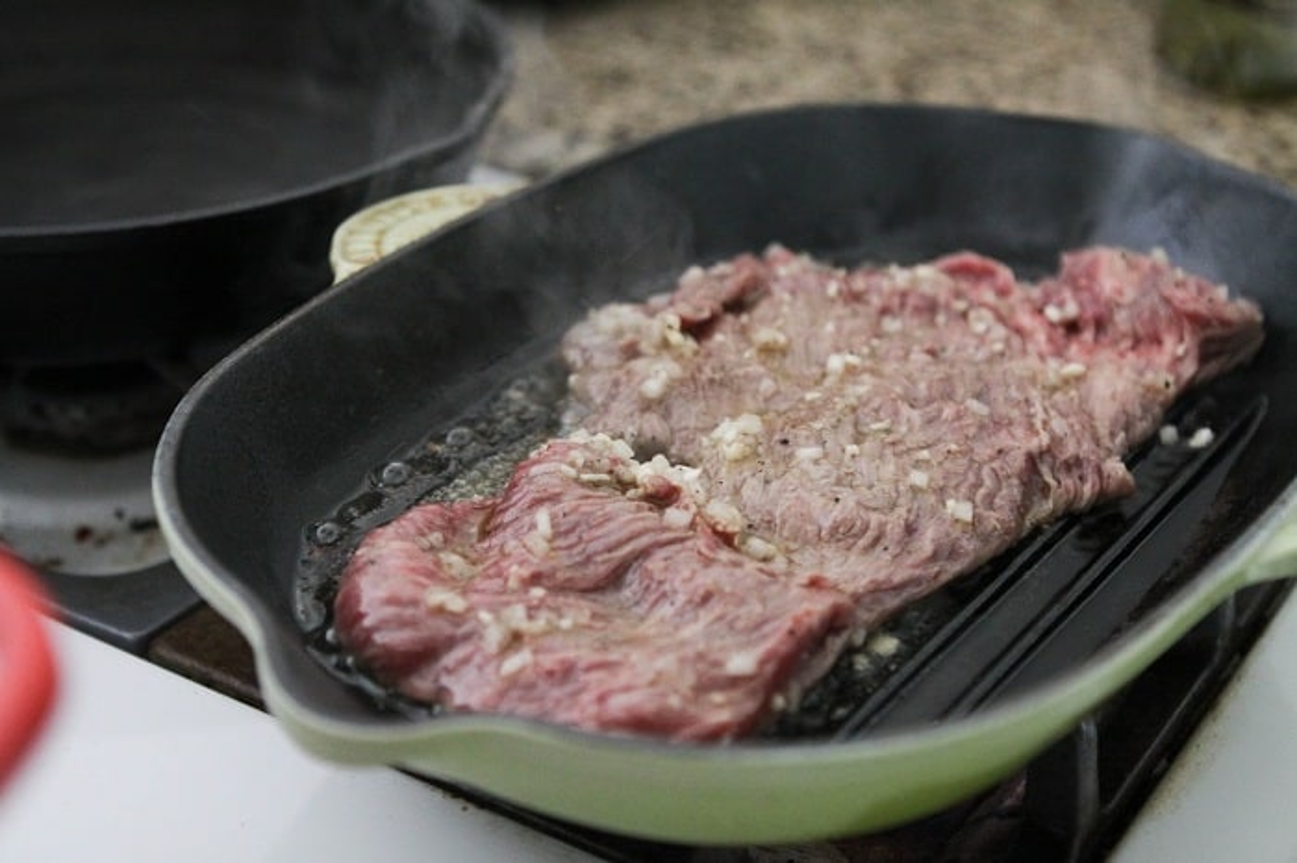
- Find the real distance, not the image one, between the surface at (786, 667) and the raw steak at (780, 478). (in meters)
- 0.070 m
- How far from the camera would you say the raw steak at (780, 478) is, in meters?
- 0.483 m
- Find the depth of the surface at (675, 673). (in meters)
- 0.415 m
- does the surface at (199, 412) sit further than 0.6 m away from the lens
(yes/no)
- No
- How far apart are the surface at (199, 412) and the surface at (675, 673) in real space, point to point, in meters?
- 0.120 m
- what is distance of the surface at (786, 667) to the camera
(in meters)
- 0.424 m
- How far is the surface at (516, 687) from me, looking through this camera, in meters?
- 0.416 m
